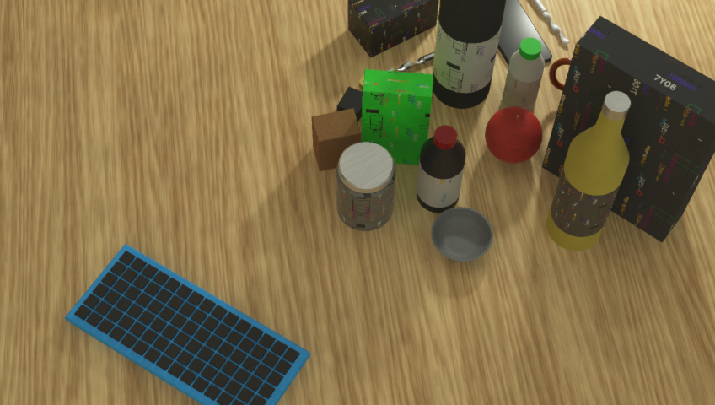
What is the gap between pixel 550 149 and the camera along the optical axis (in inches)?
62.95

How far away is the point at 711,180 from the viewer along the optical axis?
1.64 metres

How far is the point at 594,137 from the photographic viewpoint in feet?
4.56

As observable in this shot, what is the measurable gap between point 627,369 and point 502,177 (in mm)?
325

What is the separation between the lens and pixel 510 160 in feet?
5.29

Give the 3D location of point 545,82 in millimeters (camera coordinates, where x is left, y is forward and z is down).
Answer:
(-283, 1721, -180)

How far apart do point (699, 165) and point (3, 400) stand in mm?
924

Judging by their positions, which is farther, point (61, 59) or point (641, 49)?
point (61, 59)

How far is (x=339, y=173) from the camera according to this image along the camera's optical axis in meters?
1.51

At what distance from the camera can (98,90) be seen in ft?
5.60

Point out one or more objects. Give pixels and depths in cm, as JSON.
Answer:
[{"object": "bowl", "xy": [462, 234], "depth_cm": 158.5}]

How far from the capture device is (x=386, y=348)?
1503mm

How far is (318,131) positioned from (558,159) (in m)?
0.34

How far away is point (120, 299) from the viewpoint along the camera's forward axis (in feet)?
4.98

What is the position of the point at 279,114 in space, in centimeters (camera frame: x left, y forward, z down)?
(11.5, 168.8, -13.0)

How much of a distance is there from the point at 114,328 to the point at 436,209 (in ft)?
1.53

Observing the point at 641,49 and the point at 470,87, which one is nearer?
the point at 641,49

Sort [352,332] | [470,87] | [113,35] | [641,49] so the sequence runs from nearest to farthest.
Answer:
[641,49]
[352,332]
[470,87]
[113,35]
